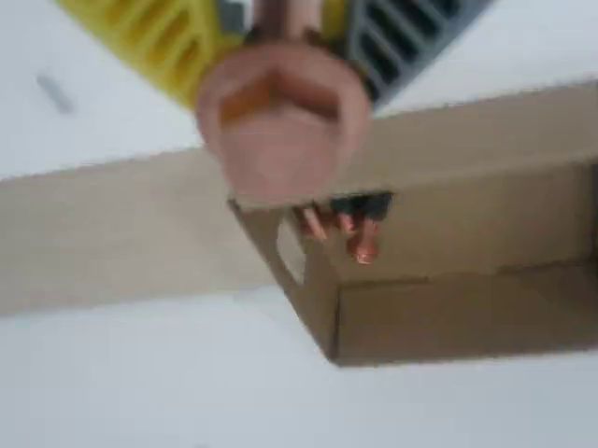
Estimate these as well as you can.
Input: Give me the depth of the spot at [336, 358]. Tell me briefly.
Output: About 35.4 centimeters.
Input: In this picture, how far from the camera is the cardboard box seen at [448, 271]? Tell me briefly.
Output: I'd estimate 38.6 centimeters.
Input: What's the z-distance of the spot at [593, 333] from the camera? Tell me briefly.
Output: Looks like 31.0 centimeters.
Input: Camera-to-spot at [355, 356] range? Tell me briefly.
Output: The camera is 35.1 centimeters from the spot at [355, 356].
Input: Who's farther from the camera here, the spot at [533, 349] or the spot at [419, 274]? Tell me briefly.
Output: Probably the spot at [419, 274].
Input: How far does the spot at [463, 274] lie from the point of view of this shot? Tell me briefly.
Output: I'd estimate 38.5 centimeters.
